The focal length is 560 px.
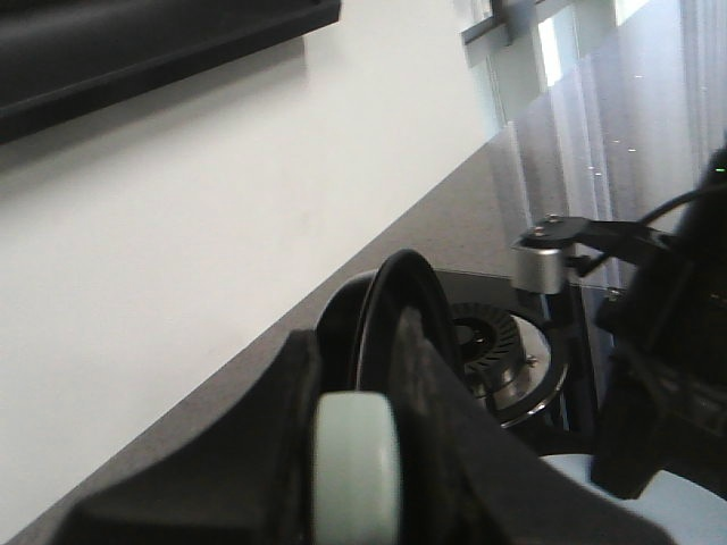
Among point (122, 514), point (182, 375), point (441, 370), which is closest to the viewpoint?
point (122, 514)

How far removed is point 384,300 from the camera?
18.3 cm

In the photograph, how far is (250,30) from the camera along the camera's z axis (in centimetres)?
54.8

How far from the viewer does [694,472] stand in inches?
11.46

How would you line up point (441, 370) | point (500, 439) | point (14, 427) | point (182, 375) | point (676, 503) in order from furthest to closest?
point (182, 375), point (14, 427), point (676, 503), point (441, 370), point (500, 439)

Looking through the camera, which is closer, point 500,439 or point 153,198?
point 500,439

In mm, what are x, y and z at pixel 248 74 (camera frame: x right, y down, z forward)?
(-132, -197, 637)

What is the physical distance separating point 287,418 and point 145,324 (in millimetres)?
528

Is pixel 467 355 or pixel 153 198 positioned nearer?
pixel 467 355

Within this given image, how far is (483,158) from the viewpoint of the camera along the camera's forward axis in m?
1.042

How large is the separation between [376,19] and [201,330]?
50.4cm

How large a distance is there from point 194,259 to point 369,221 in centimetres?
30.6

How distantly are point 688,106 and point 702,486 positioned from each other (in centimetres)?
88.6

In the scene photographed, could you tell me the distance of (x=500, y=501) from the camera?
6.3cm

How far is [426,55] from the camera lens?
0.917 metres

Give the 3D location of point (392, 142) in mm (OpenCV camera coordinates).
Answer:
(43, -162, 860)

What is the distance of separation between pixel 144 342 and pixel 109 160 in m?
0.183

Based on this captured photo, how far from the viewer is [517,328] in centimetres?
50.0

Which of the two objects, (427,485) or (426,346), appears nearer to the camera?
(427,485)

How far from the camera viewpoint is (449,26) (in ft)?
3.163

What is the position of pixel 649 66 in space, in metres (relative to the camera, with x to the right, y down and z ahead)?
(0.662, -0.421, 1.307)

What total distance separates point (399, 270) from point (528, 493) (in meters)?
0.147

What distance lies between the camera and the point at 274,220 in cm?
68.5
